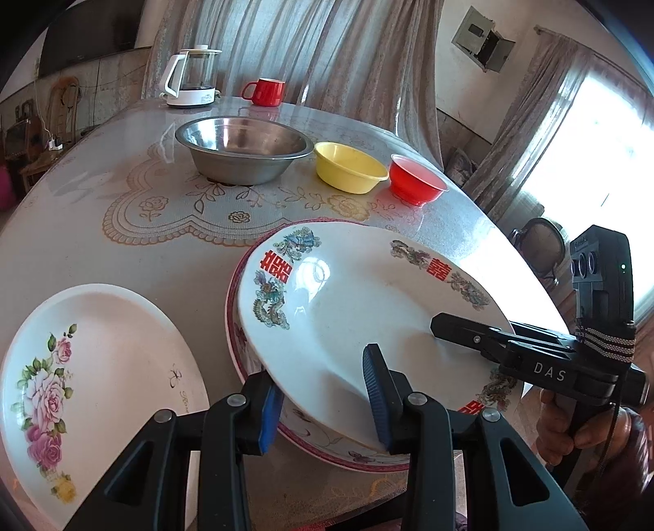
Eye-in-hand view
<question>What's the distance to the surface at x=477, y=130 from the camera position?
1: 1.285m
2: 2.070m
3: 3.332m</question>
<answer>2: 2.070m</answer>
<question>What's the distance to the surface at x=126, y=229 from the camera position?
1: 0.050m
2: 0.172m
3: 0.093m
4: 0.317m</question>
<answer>2: 0.172m</answer>
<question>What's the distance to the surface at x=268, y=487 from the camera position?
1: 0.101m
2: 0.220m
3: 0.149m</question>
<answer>1: 0.101m</answer>
